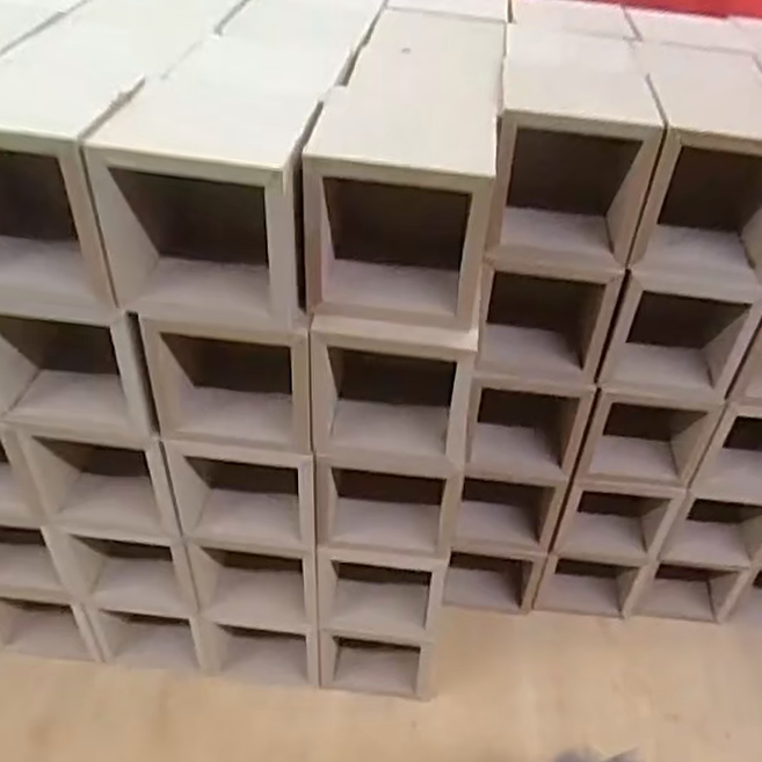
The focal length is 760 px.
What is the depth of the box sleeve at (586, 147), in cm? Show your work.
Edge pixels: (575, 33), (575, 264)
Real span ≈ 10.5 cm
Apparent span = 264 − 33 = 231 px
Depth = focal length × real span ÷ apparent span = 760 × 10.5 ÷ 231 = 34.5 cm
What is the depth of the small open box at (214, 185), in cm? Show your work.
Edge pixels: (209, 84), (211, 320)
Real span ≈ 8.5 cm
Apparent span = √((211 − 209)² + (320 − 84)²) = 236 px
Depth = focal length × real span ÷ apparent span = 760 × 8.5 ÷ 236 = 27.4 cm
